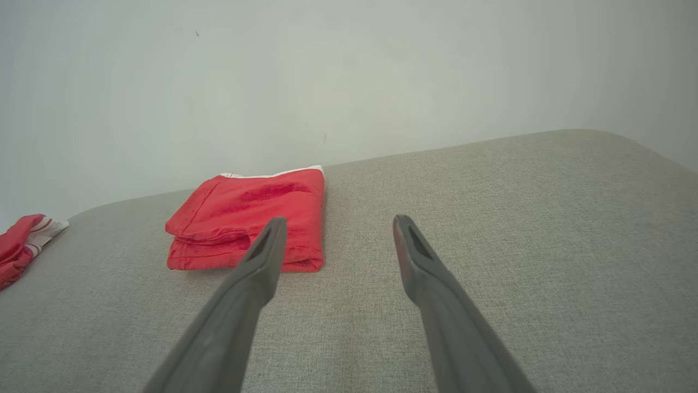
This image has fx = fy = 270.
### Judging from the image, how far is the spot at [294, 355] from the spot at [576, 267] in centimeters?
about 21.8 cm

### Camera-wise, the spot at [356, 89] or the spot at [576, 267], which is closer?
the spot at [576, 267]

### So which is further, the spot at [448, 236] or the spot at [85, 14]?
the spot at [85, 14]

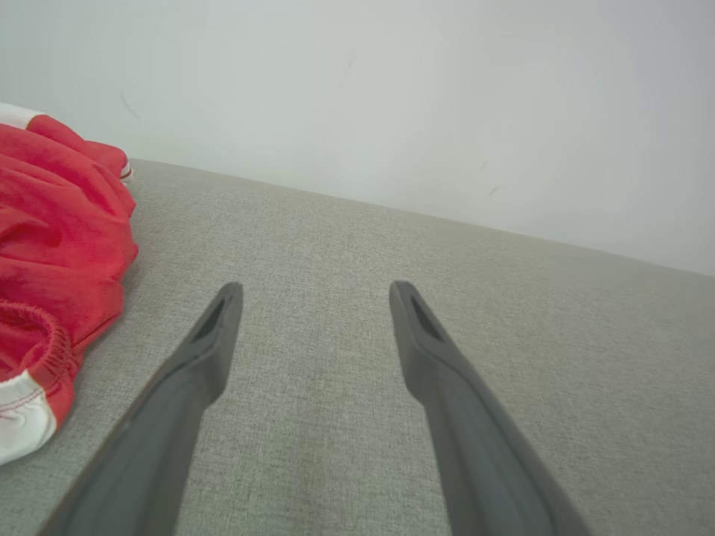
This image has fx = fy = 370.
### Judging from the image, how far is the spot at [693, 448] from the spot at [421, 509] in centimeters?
about 19.4 cm

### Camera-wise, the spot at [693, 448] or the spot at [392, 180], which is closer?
the spot at [693, 448]

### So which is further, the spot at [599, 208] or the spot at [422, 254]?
the spot at [599, 208]

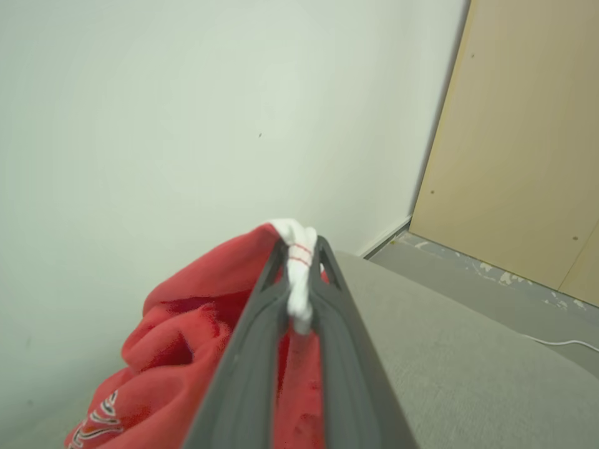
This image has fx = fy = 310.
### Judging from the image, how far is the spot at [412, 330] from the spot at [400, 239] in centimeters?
about 103.1 cm

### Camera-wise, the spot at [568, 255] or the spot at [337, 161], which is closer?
the spot at [337, 161]

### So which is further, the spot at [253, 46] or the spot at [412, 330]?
the spot at [253, 46]

